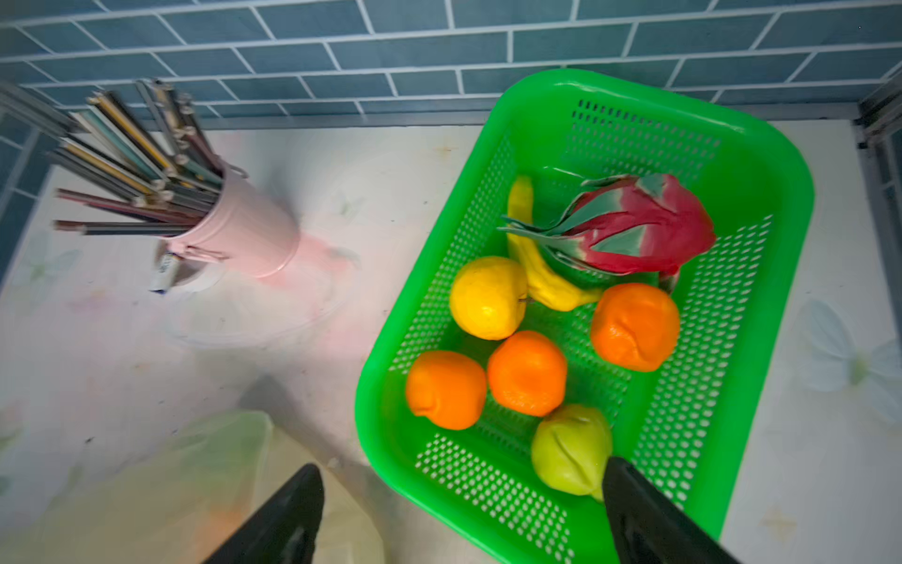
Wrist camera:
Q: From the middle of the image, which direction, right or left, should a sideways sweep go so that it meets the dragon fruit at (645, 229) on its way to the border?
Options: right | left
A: right
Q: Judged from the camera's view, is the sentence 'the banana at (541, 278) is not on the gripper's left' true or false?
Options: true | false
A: true
